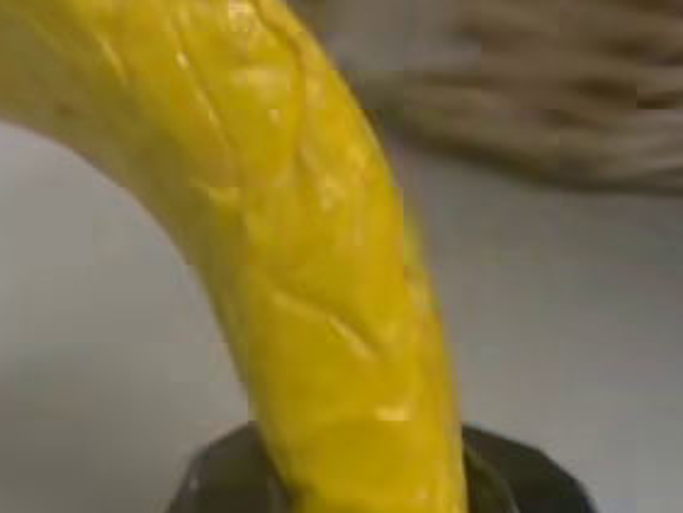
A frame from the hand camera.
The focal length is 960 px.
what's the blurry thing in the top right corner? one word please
basket
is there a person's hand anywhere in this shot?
no, no hand in view
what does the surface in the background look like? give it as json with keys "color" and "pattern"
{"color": "light grey", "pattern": "plain"}
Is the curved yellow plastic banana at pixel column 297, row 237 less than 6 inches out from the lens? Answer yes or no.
Yes.
